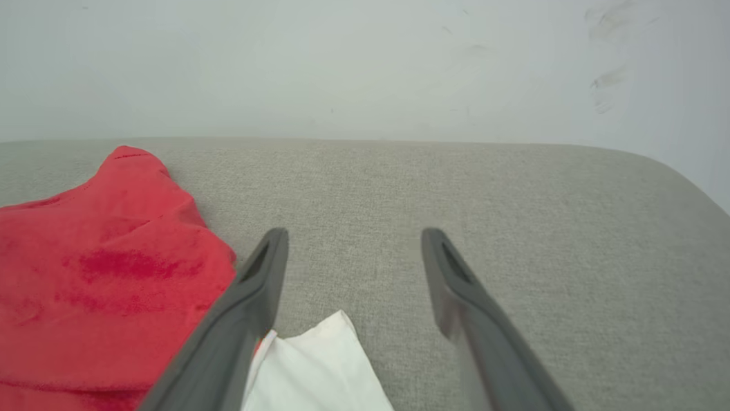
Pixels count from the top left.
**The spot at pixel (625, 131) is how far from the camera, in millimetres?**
Approximately 572 millimetres

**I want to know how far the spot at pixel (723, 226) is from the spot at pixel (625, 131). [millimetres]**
Approximately 346 millimetres

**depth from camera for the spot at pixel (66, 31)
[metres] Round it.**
Approximately 0.57 metres

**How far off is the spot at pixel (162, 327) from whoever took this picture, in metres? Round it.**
Approximately 0.20 metres

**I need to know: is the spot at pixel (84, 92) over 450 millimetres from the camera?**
Yep

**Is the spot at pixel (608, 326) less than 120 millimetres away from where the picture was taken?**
Nope

